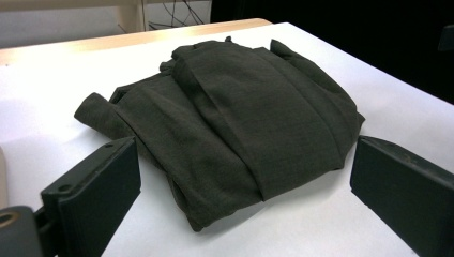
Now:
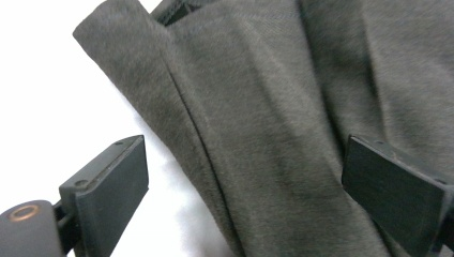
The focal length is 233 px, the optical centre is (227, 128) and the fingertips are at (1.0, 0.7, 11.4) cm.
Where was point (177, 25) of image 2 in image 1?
[119, 101]
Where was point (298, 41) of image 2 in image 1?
[176, 89]
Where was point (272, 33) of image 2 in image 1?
[162, 90]
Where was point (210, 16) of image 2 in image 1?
[133, 92]
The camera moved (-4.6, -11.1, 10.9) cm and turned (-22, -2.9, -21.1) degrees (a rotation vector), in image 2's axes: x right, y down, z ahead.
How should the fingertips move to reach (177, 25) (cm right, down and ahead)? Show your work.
Match in image 1: (119, 101)
Lens distortion: small
Corrected for the turn = (119, 101) rotated by (22, 2.9, 21.1) degrees = (154, -38)
Parallax in y = -38 - 25 = -63 px
Pixels from centre = -38 - 128 = -166 px
Depth = (focal length * move down - pixels from centre * move ahead) / parallax = (233 * (-11.1) - (-166) * 10.9) / (-63) = (-2586.3 - (-1809.4)) / (-63) = -776.9 / (-63) = 12.3 cm
Right of the camera = (x - centre x) * depth / focal length = (177 - 227) * 12.3 / 233 = -2.6 cm
Down from the camera = (y - centre y) * depth / focal length = (25 - 128) * 12.3 / 233 = -5.4 cm
From the fingertips = (right, down, depth) - fingertips = (-2.6, -5.4, 12.3) - (1.0, 0.7, 11.4) = (-3.6, -6.1, 0.9) cm
Between the fingers? no
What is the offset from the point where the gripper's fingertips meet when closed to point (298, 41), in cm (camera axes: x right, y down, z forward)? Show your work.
Match in image 1: (176, 89)
Lens distortion: small
Corrected for the turn = (176, 89) rotated by (22, 2.9, 21.1) degrees = (219, -29)
Parallax in x = 219 - 298 = -79 px
Pixels from centre = 219 - 227 = -8 px
Depth = (focal length * move right - pixels from centre * move ahead) / parallax = (233 * (-4.6) - (-8) * 10.9) / (-79) = (-1071.8 - (-87.2)) / (-79) = -984.6 / (-79) = 12.5 cm
Right of the camera = (x - centre x) * depth / focal length = (298 - 227) * 12.5 / 233 = 3.8 cm
Down from the camera = (y - centre y) * depth / focal length = (41 - 128) * 12.5 / 233 = -4.7 cm
From the fingertips = (right, down, depth) - fingertips = (3.8, -4.7, 12.5) - (1.0, 0.7, 11.4) = (2.8, -5.4, 1.1) cm
Between the fingers? no
